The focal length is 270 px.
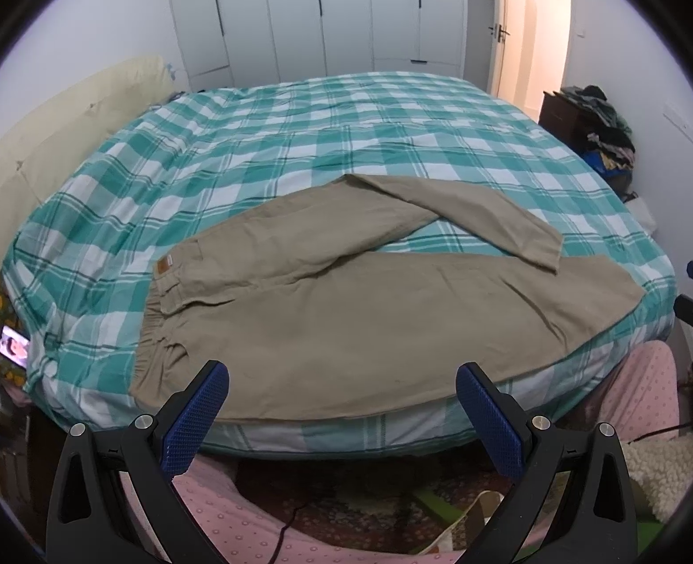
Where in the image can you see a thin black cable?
[280, 541]

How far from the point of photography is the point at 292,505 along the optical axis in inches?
20.87

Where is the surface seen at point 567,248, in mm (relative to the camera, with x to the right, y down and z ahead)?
(462, -74, 432)

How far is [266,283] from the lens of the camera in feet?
1.322

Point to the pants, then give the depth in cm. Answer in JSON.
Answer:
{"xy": [344, 319], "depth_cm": 36.2}

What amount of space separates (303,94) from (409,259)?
113.0cm

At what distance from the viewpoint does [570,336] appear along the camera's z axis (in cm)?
30.2

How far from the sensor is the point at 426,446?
0.298m

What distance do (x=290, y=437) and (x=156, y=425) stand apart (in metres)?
0.262

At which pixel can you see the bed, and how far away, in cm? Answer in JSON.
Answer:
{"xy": [326, 435], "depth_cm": 28.3}

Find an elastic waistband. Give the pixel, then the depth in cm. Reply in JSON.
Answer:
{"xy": [153, 328], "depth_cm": 34.0}

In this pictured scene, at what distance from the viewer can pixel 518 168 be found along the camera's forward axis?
0.605 m

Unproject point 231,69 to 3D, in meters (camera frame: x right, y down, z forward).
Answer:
(-1.004, -1.898, 1.723)

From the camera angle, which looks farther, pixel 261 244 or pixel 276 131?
pixel 276 131

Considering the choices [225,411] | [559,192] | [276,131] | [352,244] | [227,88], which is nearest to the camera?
[225,411]

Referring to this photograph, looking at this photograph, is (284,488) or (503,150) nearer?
(284,488)

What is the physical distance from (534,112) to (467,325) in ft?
13.280

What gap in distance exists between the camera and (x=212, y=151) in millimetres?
729

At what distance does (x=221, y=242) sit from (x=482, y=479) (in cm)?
86.5

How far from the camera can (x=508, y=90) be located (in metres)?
2.364

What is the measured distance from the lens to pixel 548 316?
12.93 inches
